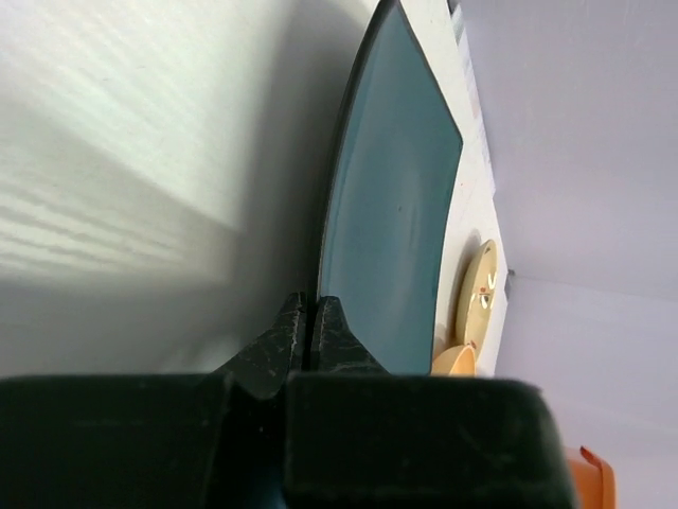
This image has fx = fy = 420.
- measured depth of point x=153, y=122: 4.2 inches
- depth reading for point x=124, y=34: 3.8 inches
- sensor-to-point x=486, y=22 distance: 14.0 inches
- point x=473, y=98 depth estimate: 16.6 inches
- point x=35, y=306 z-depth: 3.5 inches
